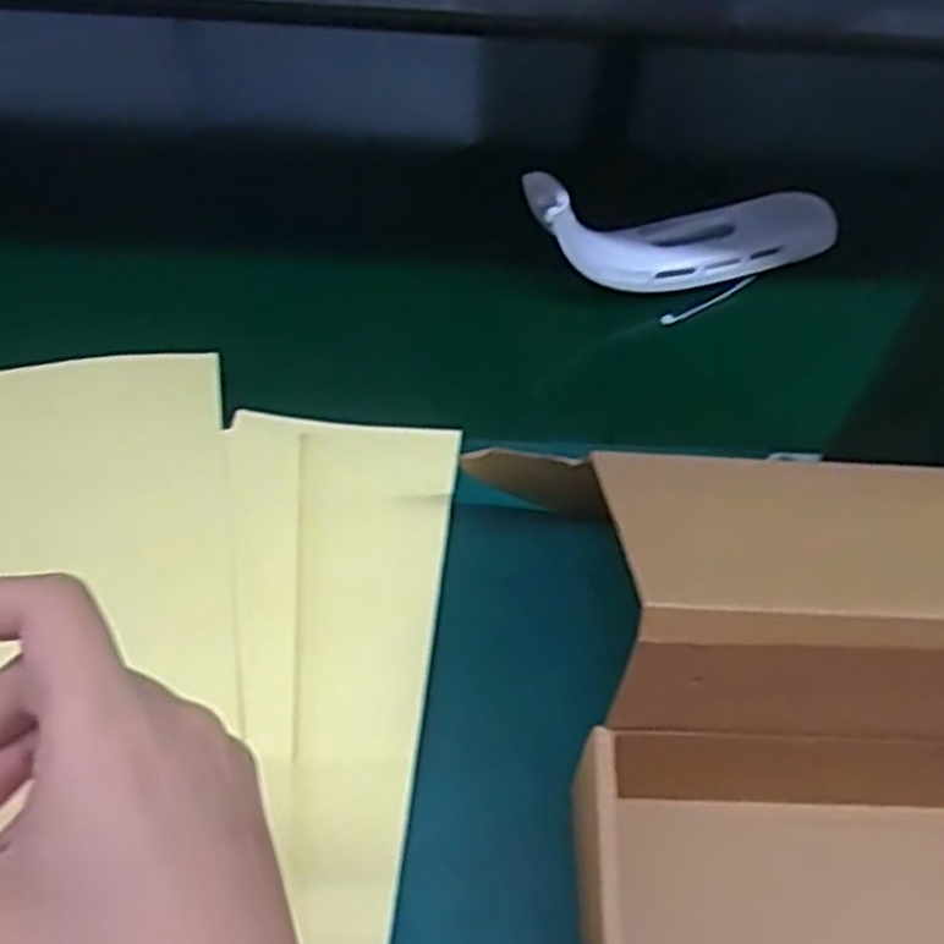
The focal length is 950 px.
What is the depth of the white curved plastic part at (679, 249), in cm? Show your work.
Edges: (534, 217), (837, 239)
Actual span ≈ 17.3 cm
Span in pixels = sqrt((837 - 534)^2 + (239 - 217)^2) = 304 px
Depth = focal length * actual span / span in pixels = 950 * 17.3 / 304 = 54.1 cm
